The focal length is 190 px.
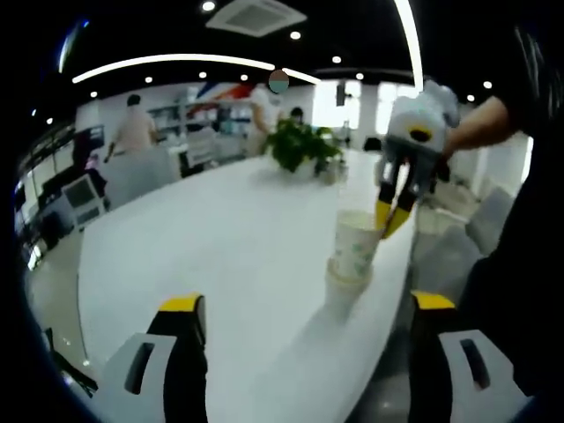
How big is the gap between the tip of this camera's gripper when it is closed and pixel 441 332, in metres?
0.096

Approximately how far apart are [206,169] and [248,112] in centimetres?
339.8

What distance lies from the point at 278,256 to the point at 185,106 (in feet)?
17.232

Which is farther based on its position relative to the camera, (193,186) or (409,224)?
(193,186)

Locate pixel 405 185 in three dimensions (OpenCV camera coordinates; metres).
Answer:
(0.130, -0.039, 0.207)

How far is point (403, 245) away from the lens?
1.579 ft

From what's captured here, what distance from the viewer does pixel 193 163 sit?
7.868ft

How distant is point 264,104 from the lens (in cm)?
141.0

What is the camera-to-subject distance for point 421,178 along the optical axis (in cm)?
19.8

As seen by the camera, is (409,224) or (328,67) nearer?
(409,224)

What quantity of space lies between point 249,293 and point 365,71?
17.239 feet

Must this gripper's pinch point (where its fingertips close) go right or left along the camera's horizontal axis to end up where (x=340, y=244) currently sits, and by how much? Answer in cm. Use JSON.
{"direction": "right", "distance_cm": 5.1}

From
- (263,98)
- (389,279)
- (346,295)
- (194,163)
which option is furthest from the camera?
(194,163)

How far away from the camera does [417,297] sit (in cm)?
9.3

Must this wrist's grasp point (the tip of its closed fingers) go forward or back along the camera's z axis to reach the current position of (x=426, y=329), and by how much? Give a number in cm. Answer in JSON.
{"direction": "back", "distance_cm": 6.4}

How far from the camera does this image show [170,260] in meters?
0.388

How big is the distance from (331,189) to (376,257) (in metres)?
0.471

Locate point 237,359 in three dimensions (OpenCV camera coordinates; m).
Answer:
(-0.099, 0.220, 0.216)

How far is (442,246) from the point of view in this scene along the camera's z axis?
330 mm

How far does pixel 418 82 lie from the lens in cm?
307.9

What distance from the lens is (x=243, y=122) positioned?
493.0cm

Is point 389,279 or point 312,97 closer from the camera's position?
point 389,279

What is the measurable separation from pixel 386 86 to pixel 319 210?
17.005 feet

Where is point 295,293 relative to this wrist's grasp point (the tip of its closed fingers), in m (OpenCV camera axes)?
(-0.009, 0.098, 0.222)

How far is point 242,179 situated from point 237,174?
9.7cm

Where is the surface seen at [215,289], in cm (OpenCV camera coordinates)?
(-17.6, 14.9, 33.6)

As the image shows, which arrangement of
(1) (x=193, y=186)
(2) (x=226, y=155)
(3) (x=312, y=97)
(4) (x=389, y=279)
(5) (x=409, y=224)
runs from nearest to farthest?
(4) (x=389, y=279) → (5) (x=409, y=224) → (1) (x=193, y=186) → (2) (x=226, y=155) → (3) (x=312, y=97)
